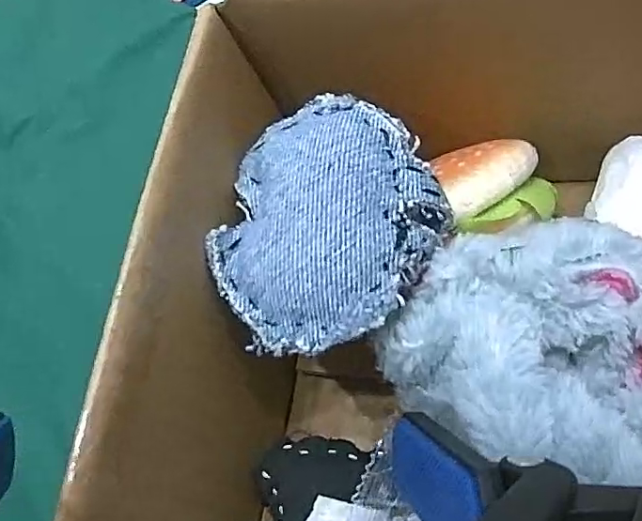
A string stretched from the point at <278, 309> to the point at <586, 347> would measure 6.6 cm.
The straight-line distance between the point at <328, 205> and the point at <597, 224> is 5.8 cm.
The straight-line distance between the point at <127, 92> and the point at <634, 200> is 24.2 cm.
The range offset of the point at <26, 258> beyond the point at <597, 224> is 16.0 cm.
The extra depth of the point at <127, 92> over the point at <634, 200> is 15.3 cm.
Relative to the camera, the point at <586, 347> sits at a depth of 13.5 cm.
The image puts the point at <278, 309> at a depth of 15.1 cm.
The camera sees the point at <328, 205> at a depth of 15.0 cm.
